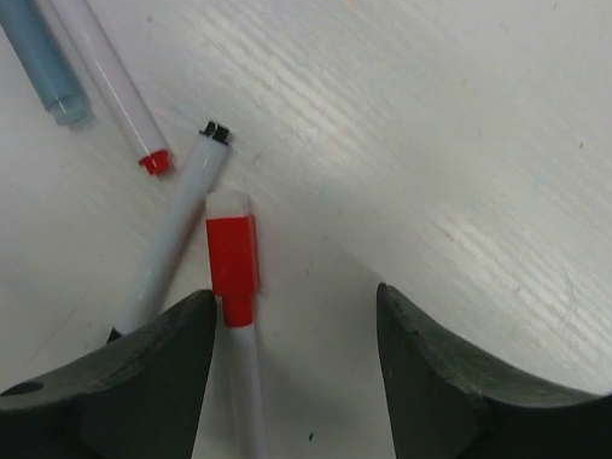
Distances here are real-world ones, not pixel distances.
Between the point at (77, 214) and the point at (150, 279), the distance is 1.3 inches.
In camera coordinates, the point at (331, 254) has a depth of 5.9 inches.
The camera depth at the point at (589, 277) is 5.7 inches.
